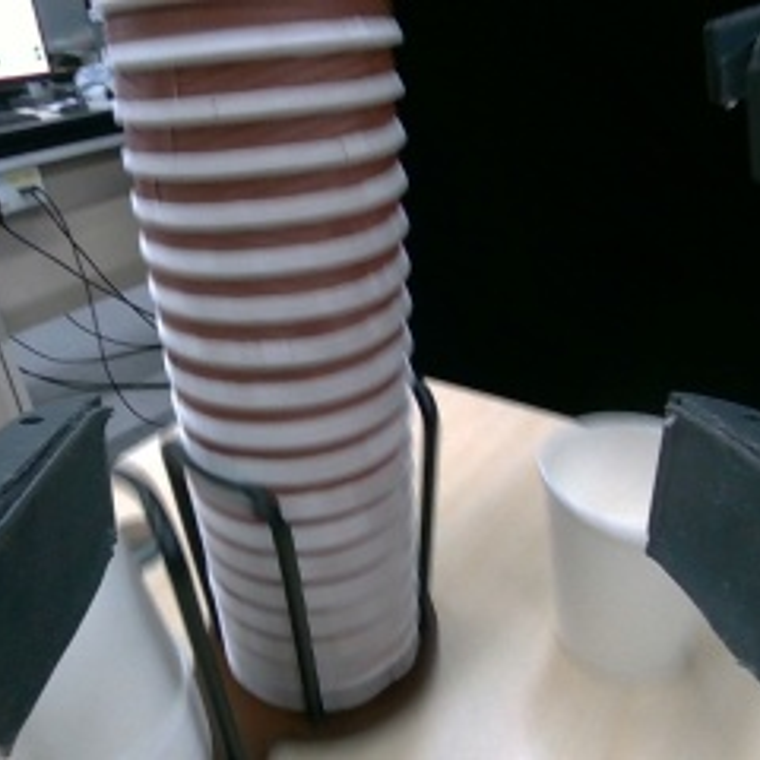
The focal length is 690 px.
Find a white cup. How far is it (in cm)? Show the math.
Pixel: (625, 612)
Endpoints: (608, 412), (633, 680)
Span in pixels = √((633 - 608)² + (680 - 412)²) = 269 px
Physical span ≈ 11.2 cm
Distance from the camera = focal length · physical span / span in pixels = 690 · 11.2 / 269 = 28.7 cm
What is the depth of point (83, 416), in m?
0.091
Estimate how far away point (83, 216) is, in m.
1.573
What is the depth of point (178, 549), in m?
0.203
